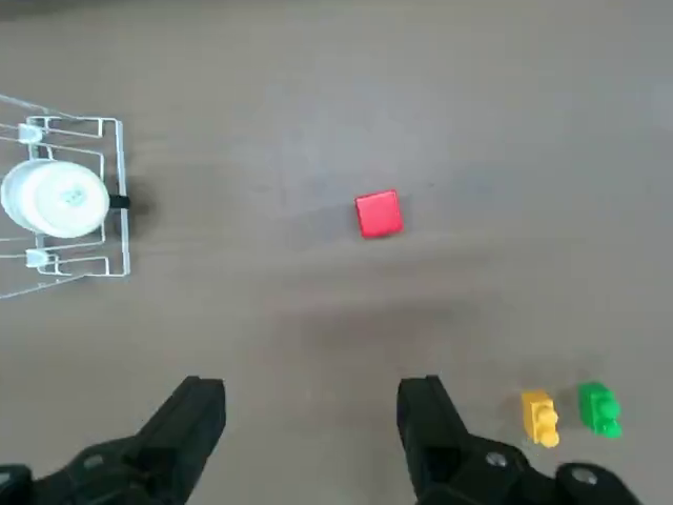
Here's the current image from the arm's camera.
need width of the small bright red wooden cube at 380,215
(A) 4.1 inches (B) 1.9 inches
B
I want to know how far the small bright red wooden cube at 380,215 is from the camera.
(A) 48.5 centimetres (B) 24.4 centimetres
A
